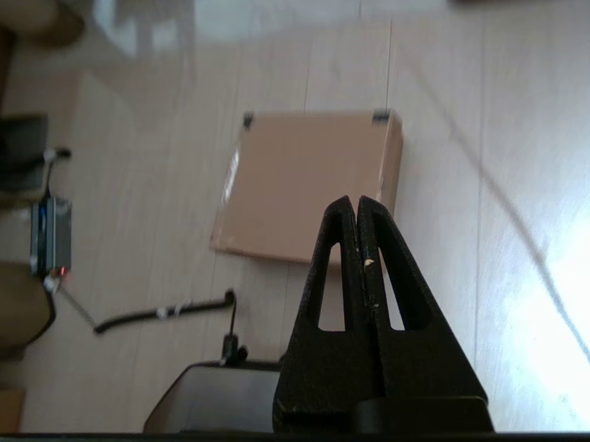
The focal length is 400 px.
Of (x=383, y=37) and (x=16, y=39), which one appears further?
(x=16, y=39)

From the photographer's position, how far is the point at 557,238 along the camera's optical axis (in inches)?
27.70

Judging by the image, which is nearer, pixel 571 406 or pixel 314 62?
pixel 571 406

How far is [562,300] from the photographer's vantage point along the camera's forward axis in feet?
2.232

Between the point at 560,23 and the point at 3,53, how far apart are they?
6.003 ft

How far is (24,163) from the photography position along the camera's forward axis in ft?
4.571

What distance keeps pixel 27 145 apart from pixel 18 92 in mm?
272

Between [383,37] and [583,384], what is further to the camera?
[383,37]

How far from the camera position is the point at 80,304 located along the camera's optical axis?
3.898 feet

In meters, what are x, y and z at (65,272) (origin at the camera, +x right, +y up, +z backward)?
(-0.686, -0.156, -1.237)

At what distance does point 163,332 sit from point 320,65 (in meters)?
0.784

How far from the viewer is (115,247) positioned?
1.173 metres

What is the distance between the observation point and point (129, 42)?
1318 millimetres

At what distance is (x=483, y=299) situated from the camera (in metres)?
0.740

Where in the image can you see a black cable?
(161, 314)

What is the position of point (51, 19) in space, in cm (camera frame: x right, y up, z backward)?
(-78.5, 65.3, -133.6)

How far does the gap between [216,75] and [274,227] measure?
1.842 feet

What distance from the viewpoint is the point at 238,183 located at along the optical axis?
33.81 inches
